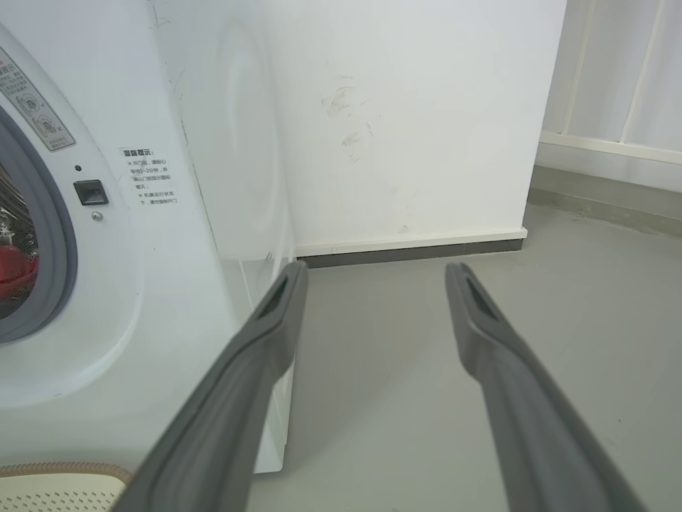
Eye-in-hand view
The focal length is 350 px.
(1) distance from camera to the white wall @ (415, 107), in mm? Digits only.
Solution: 841
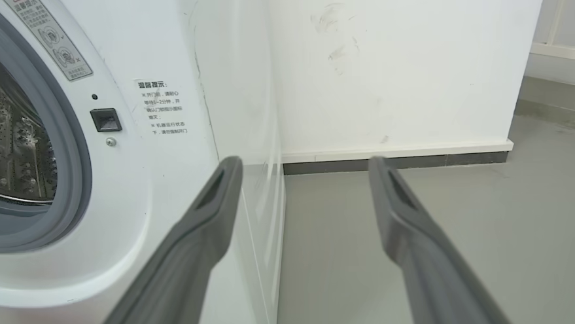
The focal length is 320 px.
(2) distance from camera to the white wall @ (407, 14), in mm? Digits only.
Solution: 763
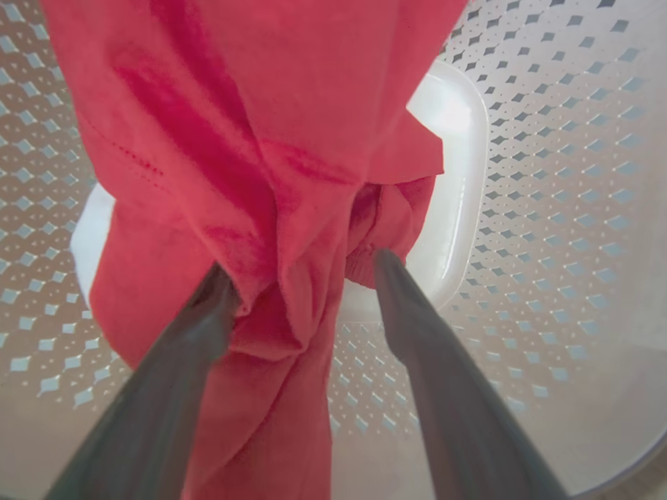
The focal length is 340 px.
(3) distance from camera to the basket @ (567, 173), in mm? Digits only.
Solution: 199
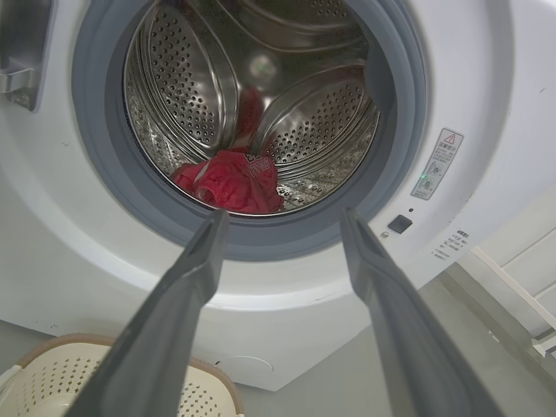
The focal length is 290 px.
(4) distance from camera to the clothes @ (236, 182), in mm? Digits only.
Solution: 544
